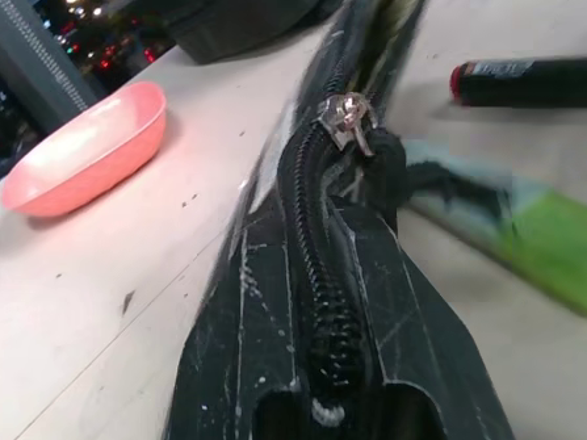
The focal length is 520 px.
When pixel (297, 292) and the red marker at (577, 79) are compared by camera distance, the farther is the red marker at (577, 79).
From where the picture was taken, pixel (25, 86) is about 75.6 cm away.
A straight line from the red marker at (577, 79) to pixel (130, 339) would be 20.9 cm long.
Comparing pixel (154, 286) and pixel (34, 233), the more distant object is pixel (34, 233).
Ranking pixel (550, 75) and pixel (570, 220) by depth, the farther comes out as pixel (550, 75).
